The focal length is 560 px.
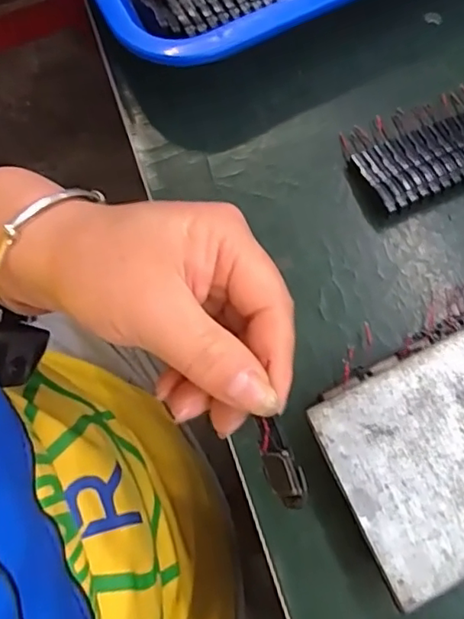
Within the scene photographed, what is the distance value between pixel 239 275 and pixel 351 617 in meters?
0.152

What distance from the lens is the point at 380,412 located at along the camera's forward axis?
0.239 metres

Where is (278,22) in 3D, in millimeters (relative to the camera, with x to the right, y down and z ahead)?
(23, -143, 261)

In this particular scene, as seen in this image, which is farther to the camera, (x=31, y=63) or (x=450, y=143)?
(x=31, y=63)

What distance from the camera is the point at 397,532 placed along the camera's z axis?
230mm

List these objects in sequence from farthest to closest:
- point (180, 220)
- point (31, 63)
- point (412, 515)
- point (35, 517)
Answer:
point (31, 63) > point (35, 517) > point (412, 515) > point (180, 220)

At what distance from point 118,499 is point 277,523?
9.5 centimetres

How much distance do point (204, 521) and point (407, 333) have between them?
21.2 cm

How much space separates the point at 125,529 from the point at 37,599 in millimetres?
74

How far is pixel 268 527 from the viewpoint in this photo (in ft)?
0.857

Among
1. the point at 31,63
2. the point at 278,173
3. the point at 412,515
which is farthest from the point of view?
the point at 31,63

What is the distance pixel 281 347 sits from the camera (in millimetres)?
209

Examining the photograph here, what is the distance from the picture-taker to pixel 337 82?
0.303m

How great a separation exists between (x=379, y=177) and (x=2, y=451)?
0.208 meters

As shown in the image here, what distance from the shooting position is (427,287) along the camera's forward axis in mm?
275

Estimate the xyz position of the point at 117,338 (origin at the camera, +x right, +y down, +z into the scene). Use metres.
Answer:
(-0.040, 0.008, 0.209)

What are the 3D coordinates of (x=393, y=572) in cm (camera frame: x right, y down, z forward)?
(6.2, 9.7, 22.7)

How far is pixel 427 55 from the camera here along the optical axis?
0.305m

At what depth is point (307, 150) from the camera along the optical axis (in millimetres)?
291

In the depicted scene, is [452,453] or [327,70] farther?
[327,70]

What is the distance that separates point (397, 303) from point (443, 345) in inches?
1.56

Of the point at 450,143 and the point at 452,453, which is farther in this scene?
the point at 450,143

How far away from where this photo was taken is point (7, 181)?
0.257 metres
